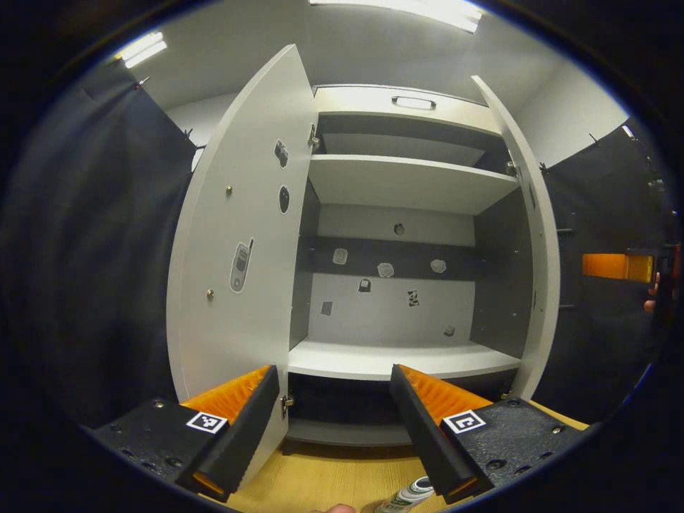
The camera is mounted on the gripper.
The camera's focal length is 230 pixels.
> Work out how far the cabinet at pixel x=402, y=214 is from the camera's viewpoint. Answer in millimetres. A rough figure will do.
670
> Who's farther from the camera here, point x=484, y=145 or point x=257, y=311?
point x=484, y=145
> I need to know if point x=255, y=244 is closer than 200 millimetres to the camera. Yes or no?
no
